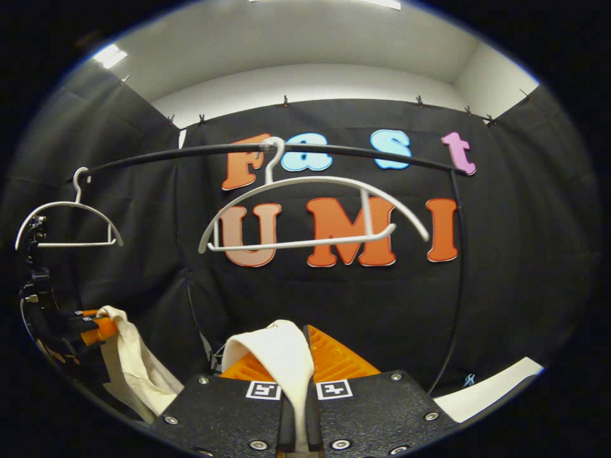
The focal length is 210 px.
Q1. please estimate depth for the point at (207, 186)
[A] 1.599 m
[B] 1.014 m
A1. [B] 1.014 m

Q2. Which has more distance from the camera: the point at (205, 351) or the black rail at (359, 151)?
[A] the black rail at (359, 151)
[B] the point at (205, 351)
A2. [B] the point at (205, 351)

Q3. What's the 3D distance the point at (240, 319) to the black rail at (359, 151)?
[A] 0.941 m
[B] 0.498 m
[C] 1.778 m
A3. [A] 0.941 m

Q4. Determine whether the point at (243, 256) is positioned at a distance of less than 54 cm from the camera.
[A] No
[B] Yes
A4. [A] No

